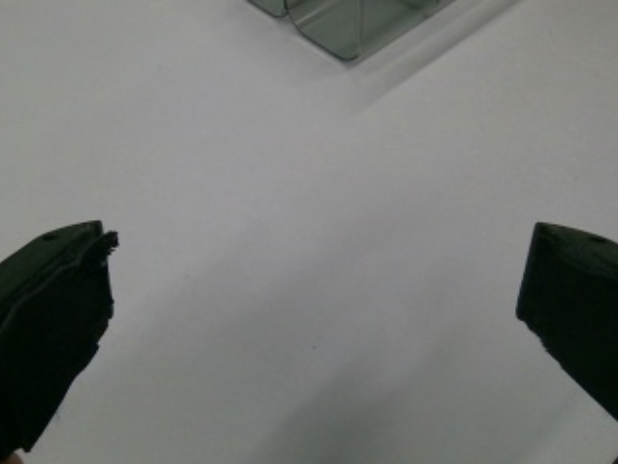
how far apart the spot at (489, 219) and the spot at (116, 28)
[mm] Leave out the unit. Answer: 253
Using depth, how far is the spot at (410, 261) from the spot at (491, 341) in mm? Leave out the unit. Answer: 39
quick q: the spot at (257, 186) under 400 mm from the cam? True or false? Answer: True.
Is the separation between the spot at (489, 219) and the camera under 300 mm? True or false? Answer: True.
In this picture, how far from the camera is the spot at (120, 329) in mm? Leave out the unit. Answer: 160
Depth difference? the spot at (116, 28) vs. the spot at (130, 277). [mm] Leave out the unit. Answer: 92
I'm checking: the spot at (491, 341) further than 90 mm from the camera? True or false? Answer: True.
